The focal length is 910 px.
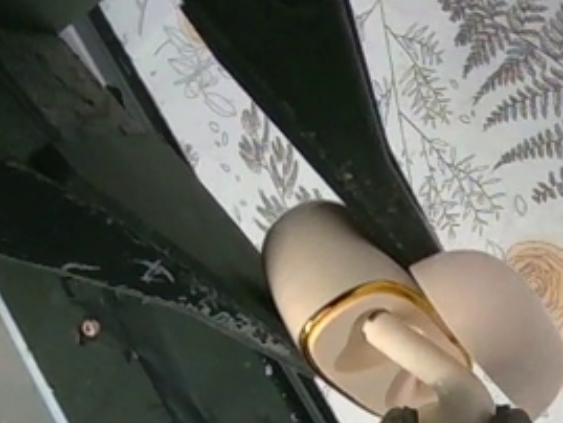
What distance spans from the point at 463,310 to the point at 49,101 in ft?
0.23

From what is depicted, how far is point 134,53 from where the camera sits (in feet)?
1.64

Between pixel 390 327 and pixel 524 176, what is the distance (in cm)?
25.0

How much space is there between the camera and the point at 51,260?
136 mm

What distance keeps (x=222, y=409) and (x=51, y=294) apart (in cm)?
12.1

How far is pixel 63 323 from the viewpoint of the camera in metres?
0.51

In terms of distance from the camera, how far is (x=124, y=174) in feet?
0.48

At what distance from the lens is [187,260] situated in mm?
146

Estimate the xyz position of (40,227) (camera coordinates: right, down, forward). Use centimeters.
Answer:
(-3.1, 0.3, 13.0)

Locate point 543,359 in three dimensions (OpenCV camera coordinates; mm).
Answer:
(45, 25, 151)

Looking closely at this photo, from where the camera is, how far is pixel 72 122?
0.15 m

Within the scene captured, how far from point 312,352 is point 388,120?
27.8cm

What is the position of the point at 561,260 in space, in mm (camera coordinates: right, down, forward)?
(118, 20, 371)

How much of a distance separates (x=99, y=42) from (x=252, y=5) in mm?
409

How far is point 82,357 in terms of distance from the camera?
0.50m

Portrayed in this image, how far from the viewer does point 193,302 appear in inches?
5.98

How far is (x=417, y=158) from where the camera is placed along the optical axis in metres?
0.41

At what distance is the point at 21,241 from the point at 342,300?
0.05 metres
